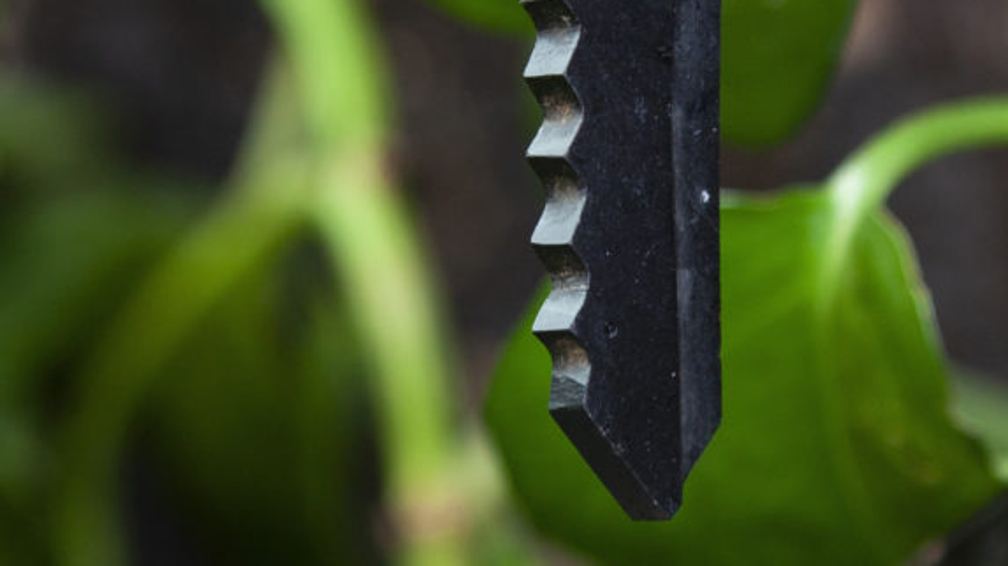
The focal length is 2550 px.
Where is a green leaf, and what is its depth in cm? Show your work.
Pixel: (783, 412)
Endpoints: (530, 510), (938, 348)
Span in pixels = √((938 - 530)² + (510 - 348)²) = 439 px
True span ≈ 3.2 cm
Depth = focal length × true span / span in pixels = 2550 × 3.2 / 439 = 18.6 cm
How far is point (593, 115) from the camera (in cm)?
15.1
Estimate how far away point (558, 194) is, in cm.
15.0
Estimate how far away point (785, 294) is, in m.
0.18
